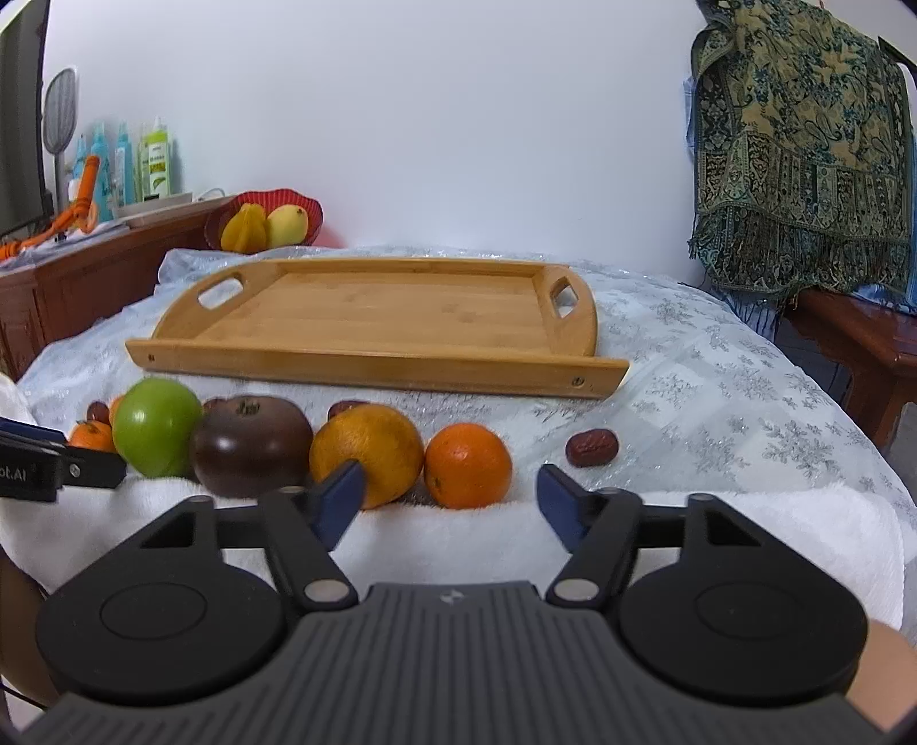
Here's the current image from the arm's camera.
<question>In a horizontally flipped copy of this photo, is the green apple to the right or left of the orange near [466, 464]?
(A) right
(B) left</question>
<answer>A</answer>
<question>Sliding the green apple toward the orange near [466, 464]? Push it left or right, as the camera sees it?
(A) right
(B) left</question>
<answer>A</answer>
